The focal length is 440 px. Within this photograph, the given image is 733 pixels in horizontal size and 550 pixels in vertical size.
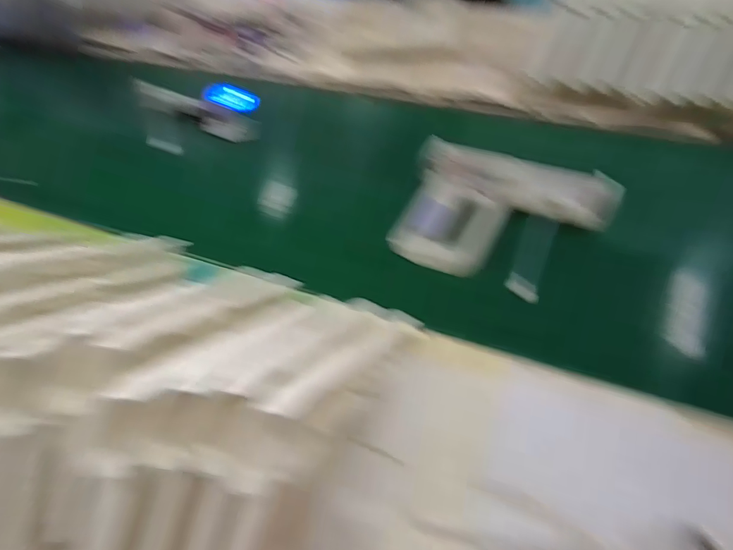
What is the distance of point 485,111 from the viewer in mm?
705

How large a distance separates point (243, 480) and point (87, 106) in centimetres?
177.4

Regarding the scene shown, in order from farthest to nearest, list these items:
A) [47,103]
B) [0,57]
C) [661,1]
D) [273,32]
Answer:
[47,103], [0,57], [273,32], [661,1]

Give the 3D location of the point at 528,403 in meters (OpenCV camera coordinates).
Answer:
(0.146, 0.116, 0.398)

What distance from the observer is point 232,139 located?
2.404 feet

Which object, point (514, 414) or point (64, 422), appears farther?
point (514, 414)

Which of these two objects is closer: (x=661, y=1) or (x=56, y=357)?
(x=56, y=357)

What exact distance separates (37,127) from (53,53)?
0.870 feet

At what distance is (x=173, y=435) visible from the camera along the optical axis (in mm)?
265

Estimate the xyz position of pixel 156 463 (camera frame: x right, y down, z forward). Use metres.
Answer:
(-0.127, 0.114, 0.266)

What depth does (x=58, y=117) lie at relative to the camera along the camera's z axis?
1531 millimetres

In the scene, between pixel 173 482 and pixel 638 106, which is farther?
pixel 638 106

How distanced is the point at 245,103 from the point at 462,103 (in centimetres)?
37.9

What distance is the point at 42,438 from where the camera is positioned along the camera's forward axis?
1.022 ft

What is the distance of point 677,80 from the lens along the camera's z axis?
2.005 ft

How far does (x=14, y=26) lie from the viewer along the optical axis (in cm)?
123.6

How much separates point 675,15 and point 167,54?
88.0 cm

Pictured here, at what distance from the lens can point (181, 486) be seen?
282mm

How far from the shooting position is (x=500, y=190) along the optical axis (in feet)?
1.835

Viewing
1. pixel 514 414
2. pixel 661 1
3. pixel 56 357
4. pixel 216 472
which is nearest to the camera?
pixel 216 472

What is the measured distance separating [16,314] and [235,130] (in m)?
0.479

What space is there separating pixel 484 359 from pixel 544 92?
488mm

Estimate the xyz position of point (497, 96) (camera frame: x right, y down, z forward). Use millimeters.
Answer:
(216, -293, 723)
